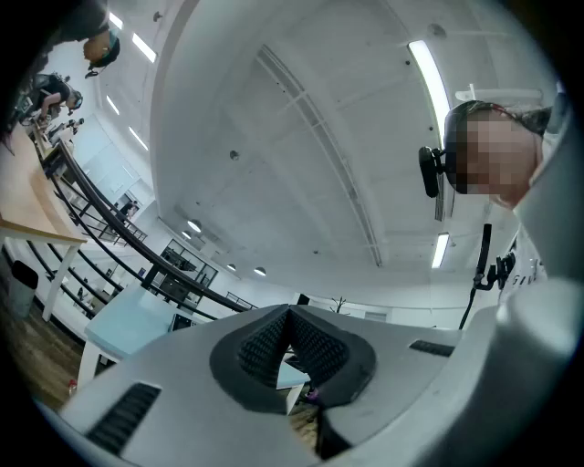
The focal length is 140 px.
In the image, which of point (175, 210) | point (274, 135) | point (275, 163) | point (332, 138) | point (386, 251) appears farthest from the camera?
point (175, 210)

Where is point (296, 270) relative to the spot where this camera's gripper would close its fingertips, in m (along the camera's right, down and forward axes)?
(0.178, 1.454, 5.416)

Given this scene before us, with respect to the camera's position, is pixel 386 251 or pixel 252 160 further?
pixel 386 251

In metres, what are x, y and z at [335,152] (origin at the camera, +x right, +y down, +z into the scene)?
(0.732, -1.358, 2.057)

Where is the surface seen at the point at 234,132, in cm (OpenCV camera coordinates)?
(-121.3, -214.1, 240.6)

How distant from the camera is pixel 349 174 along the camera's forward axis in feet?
7.20

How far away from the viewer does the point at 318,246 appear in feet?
14.72

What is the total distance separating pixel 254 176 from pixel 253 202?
868 millimetres

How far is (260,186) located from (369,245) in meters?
3.25

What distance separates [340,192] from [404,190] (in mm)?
1263

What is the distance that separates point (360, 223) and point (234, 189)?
3.48 metres

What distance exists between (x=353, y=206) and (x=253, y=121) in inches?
103.74

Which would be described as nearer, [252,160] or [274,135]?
[274,135]

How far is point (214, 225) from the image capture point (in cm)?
530.9

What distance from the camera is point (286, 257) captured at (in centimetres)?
543.0

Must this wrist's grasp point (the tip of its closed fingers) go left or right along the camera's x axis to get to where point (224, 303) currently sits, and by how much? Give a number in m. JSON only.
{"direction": "left", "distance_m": 0.665}

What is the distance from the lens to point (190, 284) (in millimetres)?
999

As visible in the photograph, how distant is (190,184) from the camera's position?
12.385ft

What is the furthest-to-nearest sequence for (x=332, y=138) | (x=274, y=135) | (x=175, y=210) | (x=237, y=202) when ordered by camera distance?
(x=175, y=210) > (x=237, y=202) > (x=274, y=135) > (x=332, y=138)

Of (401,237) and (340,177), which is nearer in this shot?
(340,177)

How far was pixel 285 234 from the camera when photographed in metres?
4.53

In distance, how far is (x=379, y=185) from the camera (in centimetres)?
223.9

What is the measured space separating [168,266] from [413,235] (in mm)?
4394

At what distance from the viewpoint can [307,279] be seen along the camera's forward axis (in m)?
5.09

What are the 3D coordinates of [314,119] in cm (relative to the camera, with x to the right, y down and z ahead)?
(34.9, -174.4, 174.1)

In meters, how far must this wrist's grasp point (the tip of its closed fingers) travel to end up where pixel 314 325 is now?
0.04

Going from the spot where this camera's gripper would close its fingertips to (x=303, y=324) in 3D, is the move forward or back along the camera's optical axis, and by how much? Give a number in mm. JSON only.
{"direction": "back", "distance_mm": 26}
